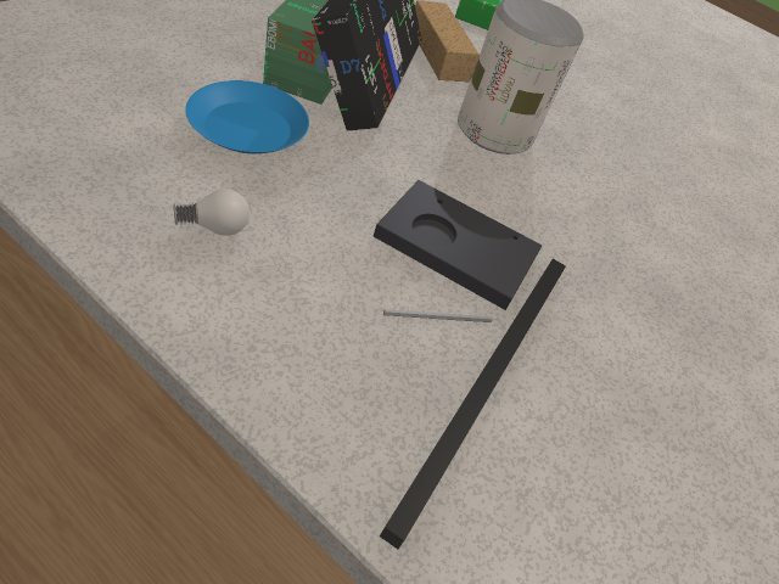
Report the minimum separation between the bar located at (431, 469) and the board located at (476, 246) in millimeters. 8
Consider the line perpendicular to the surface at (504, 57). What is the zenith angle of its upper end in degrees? 90
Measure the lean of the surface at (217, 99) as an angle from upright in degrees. 51
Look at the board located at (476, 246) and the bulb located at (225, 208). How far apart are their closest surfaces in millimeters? 87
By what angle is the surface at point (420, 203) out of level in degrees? 0
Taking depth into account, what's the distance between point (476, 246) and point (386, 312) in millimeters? 92
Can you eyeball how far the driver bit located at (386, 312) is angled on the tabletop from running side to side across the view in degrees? 5
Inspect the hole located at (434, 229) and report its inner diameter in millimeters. 34
